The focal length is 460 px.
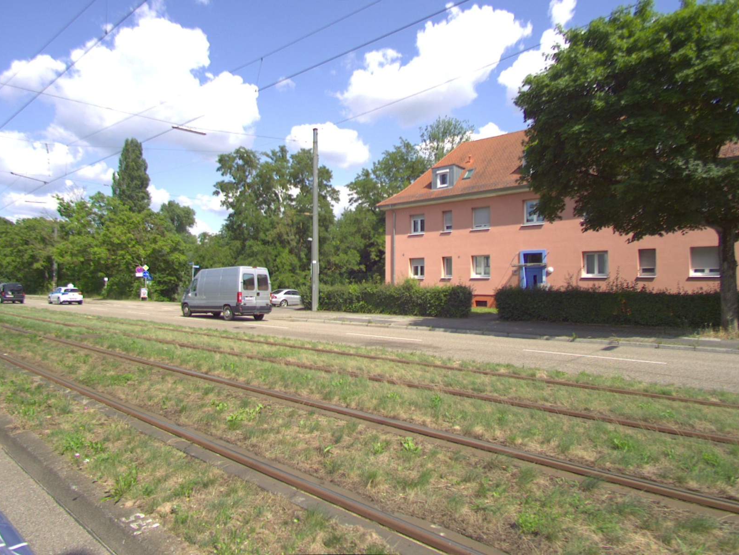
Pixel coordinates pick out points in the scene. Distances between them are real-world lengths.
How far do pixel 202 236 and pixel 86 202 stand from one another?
1592cm

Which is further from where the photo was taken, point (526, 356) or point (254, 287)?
point (254, 287)

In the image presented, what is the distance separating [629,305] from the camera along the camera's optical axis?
17317 millimetres

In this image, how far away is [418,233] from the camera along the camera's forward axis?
31.0 metres

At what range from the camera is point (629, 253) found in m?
23.1

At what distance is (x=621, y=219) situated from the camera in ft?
52.8

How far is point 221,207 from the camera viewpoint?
54.3 meters

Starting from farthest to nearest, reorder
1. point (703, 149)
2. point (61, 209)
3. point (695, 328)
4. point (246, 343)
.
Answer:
point (61, 209) > point (695, 328) > point (703, 149) > point (246, 343)

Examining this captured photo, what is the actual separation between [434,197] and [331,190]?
87.4 ft

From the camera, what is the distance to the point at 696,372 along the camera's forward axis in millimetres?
8339

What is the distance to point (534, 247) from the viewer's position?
26.0m

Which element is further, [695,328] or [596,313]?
[596,313]

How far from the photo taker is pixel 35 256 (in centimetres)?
6256

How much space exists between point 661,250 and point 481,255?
29.7 ft

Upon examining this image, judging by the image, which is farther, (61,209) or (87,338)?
(61,209)

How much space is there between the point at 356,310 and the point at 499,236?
9.42 meters

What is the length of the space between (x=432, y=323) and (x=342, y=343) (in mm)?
8308

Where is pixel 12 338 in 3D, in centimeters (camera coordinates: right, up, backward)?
(-865, -144, -1074)

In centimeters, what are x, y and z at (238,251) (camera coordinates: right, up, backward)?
(-1377, 265, -4773)

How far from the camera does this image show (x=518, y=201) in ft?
87.1

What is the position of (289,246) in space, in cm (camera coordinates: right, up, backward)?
(-1053, 396, -5984)

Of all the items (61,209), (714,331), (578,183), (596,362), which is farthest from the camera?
(61,209)

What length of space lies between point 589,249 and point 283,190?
3344 centimetres
